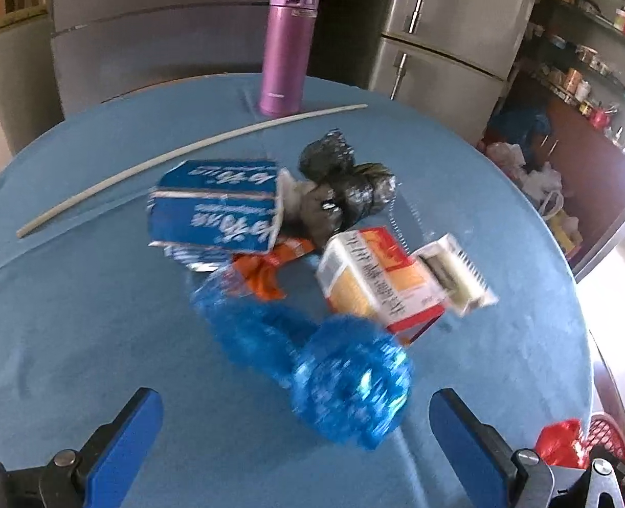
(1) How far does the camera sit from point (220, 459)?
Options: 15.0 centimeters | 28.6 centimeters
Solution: 15.0 centimeters
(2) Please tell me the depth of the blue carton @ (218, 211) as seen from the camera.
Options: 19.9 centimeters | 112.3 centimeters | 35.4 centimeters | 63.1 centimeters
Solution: 19.9 centimeters
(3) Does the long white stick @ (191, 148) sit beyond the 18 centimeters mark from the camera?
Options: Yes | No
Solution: Yes
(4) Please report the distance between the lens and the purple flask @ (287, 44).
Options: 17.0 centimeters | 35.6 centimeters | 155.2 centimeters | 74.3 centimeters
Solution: 35.6 centimeters
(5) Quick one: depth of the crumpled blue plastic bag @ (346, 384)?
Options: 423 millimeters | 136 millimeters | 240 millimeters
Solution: 136 millimeters
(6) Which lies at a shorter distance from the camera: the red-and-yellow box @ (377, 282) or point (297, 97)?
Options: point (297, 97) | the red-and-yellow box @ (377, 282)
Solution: the red-and-yellow box @ (377, 282)
